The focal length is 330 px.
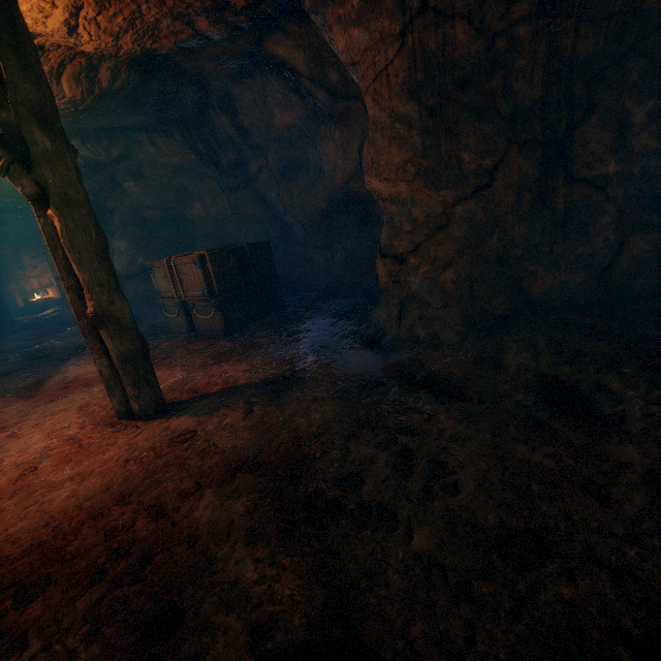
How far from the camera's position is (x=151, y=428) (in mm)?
3770

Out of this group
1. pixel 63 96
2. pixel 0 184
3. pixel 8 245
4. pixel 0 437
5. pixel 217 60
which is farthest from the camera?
pixel 8 245

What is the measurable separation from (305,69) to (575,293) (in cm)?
599

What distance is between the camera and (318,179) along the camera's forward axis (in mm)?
8383

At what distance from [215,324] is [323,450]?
482cm

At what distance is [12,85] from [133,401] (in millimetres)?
3224

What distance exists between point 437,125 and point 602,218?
3098 millimetres

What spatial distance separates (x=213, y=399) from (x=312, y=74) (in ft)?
19.3

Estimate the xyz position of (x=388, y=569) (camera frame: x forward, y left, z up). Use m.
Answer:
(1.88, -0.33, -1.36)

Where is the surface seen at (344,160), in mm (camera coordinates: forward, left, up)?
(7254, -306, 3729)

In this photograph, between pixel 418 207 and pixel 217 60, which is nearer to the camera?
pixel 418 207

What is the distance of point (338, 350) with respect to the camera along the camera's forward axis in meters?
5.09

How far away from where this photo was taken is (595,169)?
198 inches

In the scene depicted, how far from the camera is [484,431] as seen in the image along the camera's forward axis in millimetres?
2836

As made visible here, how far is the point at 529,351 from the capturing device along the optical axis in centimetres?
354

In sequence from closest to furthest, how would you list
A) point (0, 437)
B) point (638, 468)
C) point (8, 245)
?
1. point (638, 468)
2. point (0, 437)
3. point (8, 245)

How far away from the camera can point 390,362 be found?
4426 millimetres

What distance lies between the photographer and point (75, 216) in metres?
3.30

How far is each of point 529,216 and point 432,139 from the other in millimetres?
2030

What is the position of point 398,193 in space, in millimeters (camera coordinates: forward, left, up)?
(4727, -967, 1957)

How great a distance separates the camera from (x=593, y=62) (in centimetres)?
479

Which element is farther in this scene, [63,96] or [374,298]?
[374,298]
